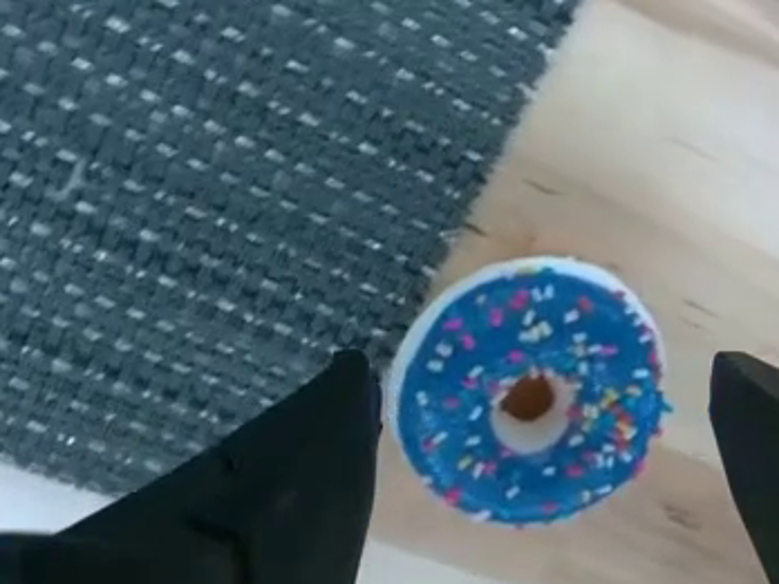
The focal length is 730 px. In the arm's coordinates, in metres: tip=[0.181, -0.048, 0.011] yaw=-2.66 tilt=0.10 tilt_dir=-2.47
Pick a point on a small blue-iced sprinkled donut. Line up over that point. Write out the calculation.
Small blue-iced sprinkled donut: at (524, 377)
Going straight down, the gripper lands at: (541, 349)
Error right in the picture ≈ -0.002 m
Error up in the picture ≈ -0.008 m
Picture right, in the arm's axes = (cos(yaw), sin(yaw)) = (cos(-2.66), sin(-2.66)) = (-0.886, -0.463)
Picture up, in the arm's axes = (-sin(yaw), cos(yaw)) = (0.463, -0.886)
Move = error right × picture right + error up × picture up = -0.002 × (-0.886, -0.463) + (-0.008) × (0.463, -0.886) = (-0.002, 0.008) m
Target = tip + move = (0.181, -0.048) + (-0.002, 0.008) = (0.179, -0.040) m
Distance to move = √((-0.002)² + 0.008²) = 0.008 m
Lined up already (within 0.02 m)? 0.008 < 0.02, so yes
